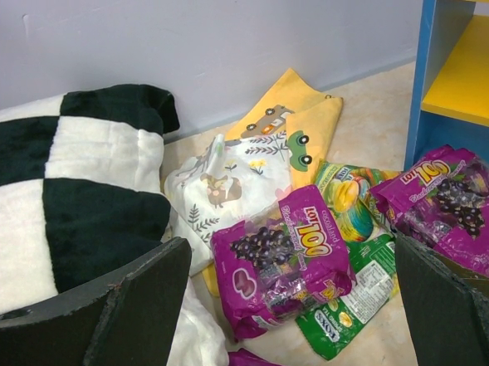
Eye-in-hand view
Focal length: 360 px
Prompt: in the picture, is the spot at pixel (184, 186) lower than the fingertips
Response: Nope.

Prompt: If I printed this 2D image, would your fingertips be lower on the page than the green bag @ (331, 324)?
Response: Nope.

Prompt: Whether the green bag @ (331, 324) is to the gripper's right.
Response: yep

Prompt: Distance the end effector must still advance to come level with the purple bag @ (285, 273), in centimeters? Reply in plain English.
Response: Counting only the direction the gripper points, the purple bag @ (285, 273) is ahead of the jaw tips by 11.3 cm.

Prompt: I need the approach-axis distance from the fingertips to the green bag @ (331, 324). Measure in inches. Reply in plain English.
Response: Along the gripper's pointing direction, the green bag @ (331, 324) lies ahead of the fingertips by 3.1 in.

